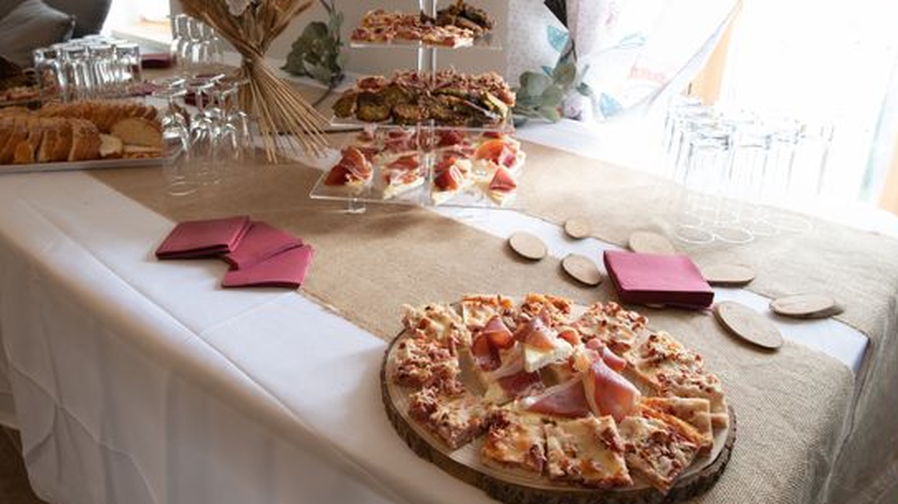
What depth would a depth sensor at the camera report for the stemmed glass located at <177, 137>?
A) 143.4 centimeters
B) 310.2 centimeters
A)
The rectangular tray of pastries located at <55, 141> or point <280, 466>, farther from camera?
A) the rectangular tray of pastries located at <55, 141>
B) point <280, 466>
A)
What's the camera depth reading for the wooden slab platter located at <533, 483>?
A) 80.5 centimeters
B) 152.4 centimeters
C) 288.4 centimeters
A)
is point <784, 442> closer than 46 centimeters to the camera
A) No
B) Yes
A)
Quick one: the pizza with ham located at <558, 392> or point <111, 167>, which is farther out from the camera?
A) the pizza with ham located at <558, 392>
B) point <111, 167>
B)
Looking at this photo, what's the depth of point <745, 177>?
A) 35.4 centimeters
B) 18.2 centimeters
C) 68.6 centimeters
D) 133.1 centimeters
D)
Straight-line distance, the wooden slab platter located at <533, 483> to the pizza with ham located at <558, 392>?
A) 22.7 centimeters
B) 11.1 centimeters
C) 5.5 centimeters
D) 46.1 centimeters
B)
